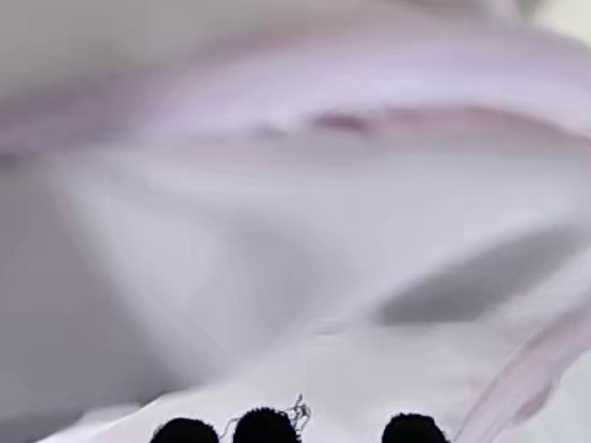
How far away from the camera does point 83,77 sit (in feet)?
0.380

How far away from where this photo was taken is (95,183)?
0.129 meters

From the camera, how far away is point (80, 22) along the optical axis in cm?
11.6

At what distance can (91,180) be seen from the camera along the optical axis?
0.128 metres

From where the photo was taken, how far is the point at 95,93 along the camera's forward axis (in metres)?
0.118

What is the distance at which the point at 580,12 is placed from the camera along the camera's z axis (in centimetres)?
21.5

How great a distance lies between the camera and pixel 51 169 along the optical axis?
124 mm

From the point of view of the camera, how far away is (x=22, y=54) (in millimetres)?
115

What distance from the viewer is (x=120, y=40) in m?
0.116
